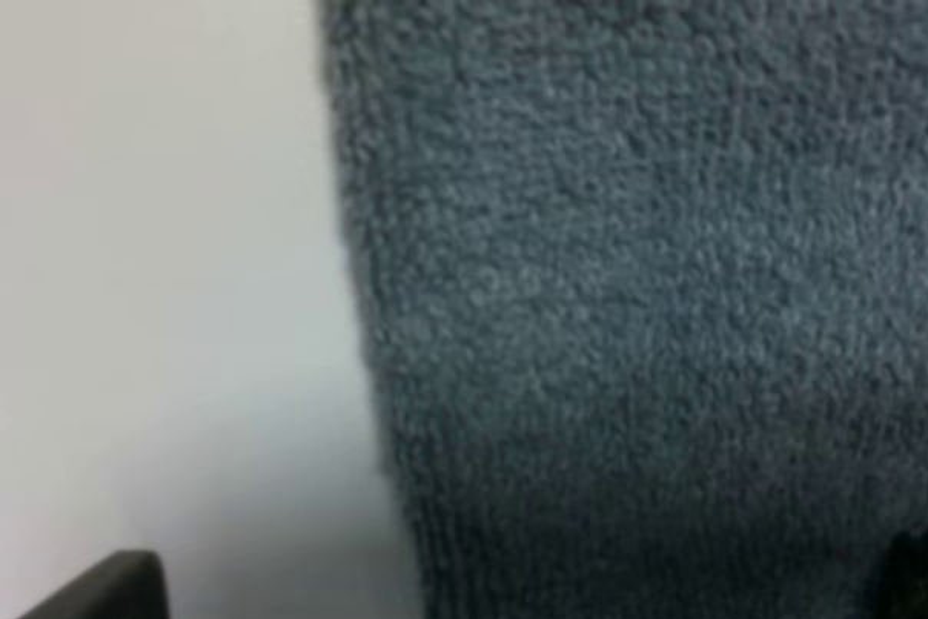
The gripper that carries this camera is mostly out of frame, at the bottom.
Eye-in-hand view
State the lateral offset of the grey towel located at (661, 309) with respect to the gripper tips. Measure in inches.
right 0.7
How far away from the viewer does the grey towel located at (661, 309) sit? Measure in inches. Leave out the unit.
4.2
